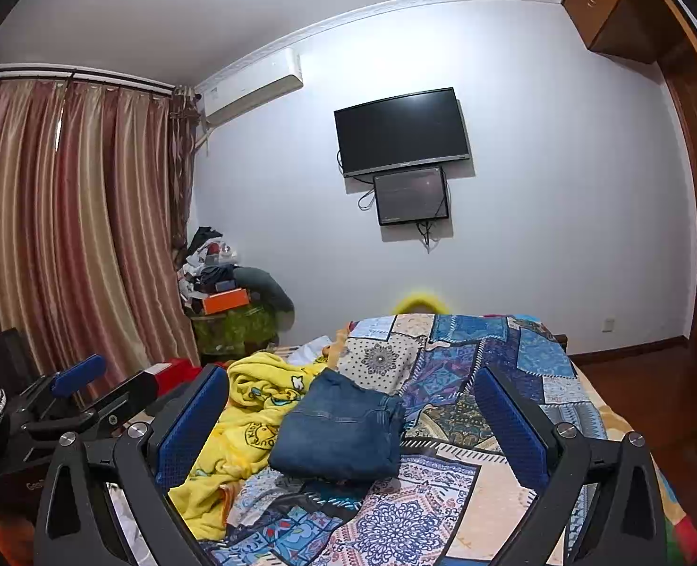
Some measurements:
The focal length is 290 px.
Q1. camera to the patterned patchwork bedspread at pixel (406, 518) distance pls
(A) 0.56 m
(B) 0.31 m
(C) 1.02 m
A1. B

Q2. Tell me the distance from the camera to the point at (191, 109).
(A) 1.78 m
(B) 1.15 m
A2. A

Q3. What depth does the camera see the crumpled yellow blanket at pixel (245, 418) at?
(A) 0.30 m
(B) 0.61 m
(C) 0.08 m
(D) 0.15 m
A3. B

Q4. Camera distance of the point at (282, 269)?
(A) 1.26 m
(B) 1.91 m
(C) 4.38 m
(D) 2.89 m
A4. B

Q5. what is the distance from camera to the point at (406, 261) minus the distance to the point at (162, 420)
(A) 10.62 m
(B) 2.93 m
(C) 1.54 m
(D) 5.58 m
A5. C

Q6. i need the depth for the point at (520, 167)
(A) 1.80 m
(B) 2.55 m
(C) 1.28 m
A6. C

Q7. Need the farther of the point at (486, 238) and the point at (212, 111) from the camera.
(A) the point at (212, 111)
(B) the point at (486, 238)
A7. A

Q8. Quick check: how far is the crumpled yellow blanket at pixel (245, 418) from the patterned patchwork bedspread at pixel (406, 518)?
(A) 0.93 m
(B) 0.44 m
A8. B

